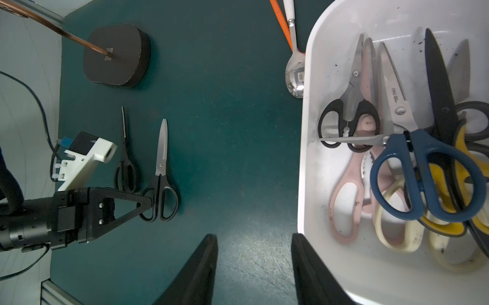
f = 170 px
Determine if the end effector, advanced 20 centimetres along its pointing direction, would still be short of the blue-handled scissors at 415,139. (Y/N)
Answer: N
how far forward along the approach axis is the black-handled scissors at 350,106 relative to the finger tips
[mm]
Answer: The black-handled scissors at 350,106 is 131 millimetres ahead.
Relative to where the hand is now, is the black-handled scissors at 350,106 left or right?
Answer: I'm going with right.
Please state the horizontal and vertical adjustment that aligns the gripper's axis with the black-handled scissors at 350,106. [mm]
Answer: Go 110 millimetres right and 43 millimetres up.
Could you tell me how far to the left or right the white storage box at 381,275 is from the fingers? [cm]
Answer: About 12.0 centimetres right, I think.
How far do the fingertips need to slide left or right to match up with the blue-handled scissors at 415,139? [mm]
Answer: Looks like 141 millimetres right.
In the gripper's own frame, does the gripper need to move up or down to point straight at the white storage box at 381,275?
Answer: Go down.
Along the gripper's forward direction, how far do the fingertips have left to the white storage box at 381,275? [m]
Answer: Approx. 0.033 metres.
